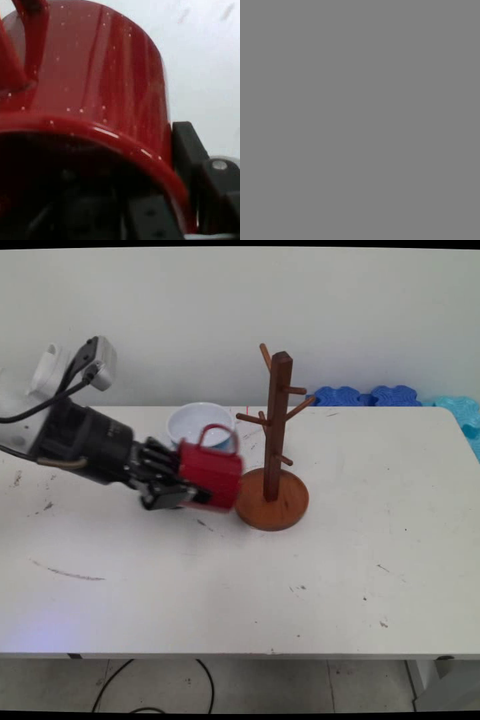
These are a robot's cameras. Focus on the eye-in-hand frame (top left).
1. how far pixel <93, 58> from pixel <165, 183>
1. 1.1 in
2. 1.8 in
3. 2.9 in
2
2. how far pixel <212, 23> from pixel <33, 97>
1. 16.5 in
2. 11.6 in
1
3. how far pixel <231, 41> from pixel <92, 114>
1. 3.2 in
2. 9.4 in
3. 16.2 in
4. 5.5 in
3
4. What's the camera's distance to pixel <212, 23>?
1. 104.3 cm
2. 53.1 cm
2
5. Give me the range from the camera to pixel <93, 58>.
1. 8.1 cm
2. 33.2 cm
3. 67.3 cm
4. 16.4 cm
4
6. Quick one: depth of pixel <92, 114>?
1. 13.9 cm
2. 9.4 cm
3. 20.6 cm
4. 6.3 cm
1
